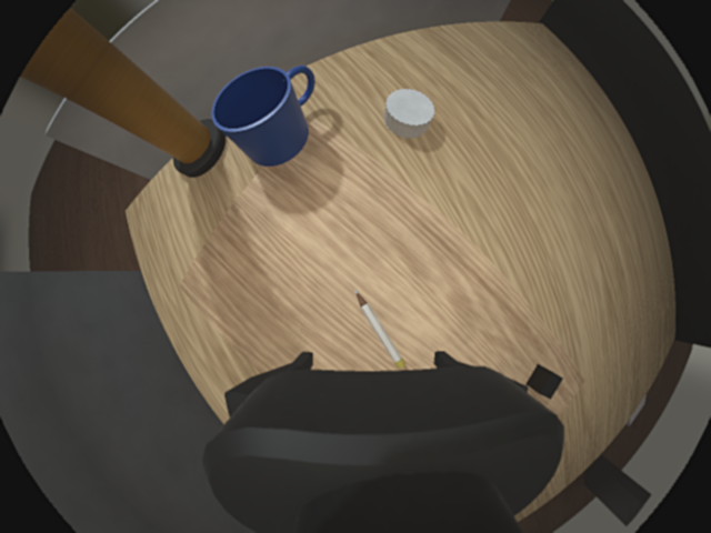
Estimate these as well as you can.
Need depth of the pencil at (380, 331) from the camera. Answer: Roughly 256 mm.
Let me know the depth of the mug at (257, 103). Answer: Around 238 mm.
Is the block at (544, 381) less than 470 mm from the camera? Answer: yep
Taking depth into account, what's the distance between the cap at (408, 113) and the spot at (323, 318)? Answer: Around 258 mm, point to point.
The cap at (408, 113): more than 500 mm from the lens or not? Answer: nope
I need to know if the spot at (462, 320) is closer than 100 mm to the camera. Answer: nope
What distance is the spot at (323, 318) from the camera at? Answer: The camera is 267 mm from the spot at (323, 318).
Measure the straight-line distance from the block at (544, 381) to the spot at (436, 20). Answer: Roughly 808 mm in a straight line.
